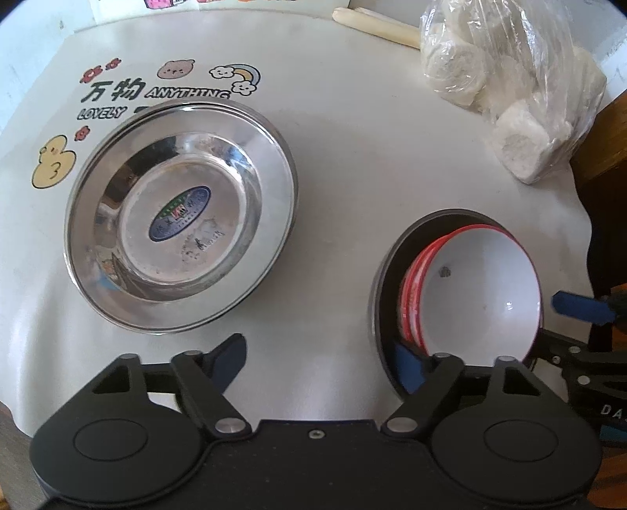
[request] Tell me the distance from the viewpoint to the table seen at x=353, y=164. (Unit: meters)
[reply] 0.219 meters
[request] Estimate how far from the lens the spot at x=399, y=126 is. (Unit: meters)
[reply] 0.235 meters
[request] How far into the scene is the spot at x=131, y=83, counting from the camera, in meters?
[reply] 0.211 meters
[request] depth of the spot at x=262, y=285
(Unit: meters)
[reply] 0.188 meters
